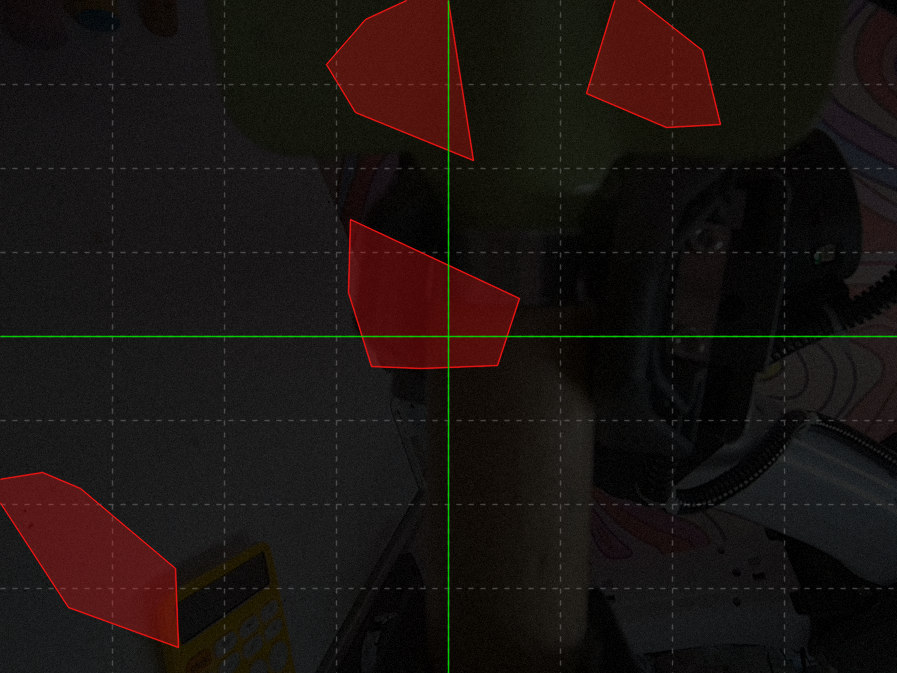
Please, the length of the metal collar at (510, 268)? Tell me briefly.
I'd guess 19 mm.
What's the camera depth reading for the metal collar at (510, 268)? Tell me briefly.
Estimated at 67 mm.
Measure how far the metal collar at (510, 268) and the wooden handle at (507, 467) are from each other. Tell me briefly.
Around 23 mm, point to point.
